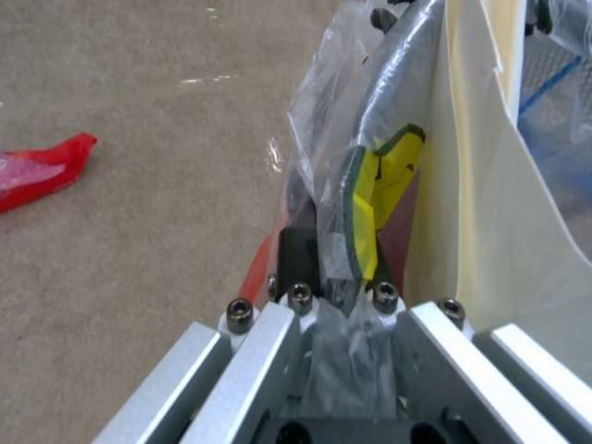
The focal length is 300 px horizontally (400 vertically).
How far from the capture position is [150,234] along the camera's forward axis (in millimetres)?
484

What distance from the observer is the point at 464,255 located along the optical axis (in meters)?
0.118

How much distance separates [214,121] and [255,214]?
0.583 feet

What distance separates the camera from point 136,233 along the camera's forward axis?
0.478 meters

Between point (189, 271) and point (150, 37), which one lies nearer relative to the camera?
point (189, 271)

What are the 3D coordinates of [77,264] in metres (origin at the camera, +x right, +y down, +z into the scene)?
(-0.319, 0.046, 0.436)

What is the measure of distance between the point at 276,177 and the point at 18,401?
442mm

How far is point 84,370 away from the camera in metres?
0.390

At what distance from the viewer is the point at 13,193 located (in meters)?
0.426

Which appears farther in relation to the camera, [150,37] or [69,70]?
[150,37]

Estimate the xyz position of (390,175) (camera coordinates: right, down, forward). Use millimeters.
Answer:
(39, -15, 127)

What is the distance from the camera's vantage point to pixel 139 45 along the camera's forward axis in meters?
0.632

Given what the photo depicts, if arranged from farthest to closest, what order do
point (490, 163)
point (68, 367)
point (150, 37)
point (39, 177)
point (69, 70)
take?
point (150, 37), point (69, 70), point (39, 177), point (68, 367), point (490, 163)

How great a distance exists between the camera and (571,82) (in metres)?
0.142

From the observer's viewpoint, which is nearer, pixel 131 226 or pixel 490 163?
pixel 490 163

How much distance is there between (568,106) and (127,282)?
0.498m

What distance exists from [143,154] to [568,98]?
1.849 ft

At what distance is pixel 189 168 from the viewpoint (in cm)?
55.2

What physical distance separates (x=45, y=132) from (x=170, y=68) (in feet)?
0.792

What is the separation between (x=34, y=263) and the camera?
0.421 meters

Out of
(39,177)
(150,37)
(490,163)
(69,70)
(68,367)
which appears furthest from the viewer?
(150,37)

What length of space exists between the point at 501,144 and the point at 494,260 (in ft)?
0.107

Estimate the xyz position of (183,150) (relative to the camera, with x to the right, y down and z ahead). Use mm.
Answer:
(-211, -100, 564)
